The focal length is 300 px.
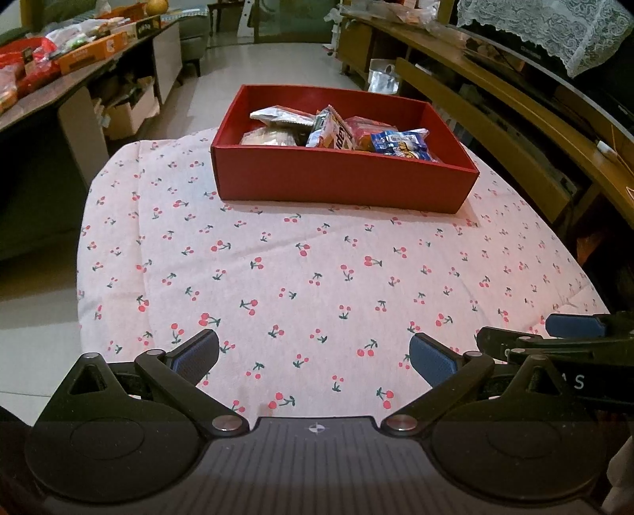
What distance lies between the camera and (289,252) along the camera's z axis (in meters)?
0.276

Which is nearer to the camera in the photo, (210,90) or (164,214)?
(164,214)

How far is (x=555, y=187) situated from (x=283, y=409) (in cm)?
51.5

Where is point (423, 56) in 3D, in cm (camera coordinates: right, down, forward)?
(33.4, -65.5, 70.6)

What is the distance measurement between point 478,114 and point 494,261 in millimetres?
405

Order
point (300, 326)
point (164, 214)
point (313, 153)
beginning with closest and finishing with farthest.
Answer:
point (300, 326)
point (313, 153)
point (164, 214)

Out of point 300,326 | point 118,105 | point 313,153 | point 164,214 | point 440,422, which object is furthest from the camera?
point 118,105

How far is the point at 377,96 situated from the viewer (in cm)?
38.4

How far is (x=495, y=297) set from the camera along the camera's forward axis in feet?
0.889

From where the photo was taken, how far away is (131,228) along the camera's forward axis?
269 mm

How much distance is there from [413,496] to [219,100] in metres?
1.407

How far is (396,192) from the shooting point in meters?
0.310

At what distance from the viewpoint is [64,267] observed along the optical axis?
531mm

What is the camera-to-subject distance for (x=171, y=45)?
0.904 meters

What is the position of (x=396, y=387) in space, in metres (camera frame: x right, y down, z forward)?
(0.062, 0.094, 0.211)

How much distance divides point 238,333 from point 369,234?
163mm

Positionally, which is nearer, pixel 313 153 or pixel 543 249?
pixel 313 153

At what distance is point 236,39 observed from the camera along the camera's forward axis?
82.53 inches

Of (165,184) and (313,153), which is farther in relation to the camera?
(165,184)

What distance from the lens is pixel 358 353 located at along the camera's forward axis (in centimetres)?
22.5

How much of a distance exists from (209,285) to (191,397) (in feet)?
0.622

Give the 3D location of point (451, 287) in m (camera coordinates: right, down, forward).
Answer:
(0.135, 0.021, 0.272)

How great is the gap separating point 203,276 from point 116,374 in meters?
0.178
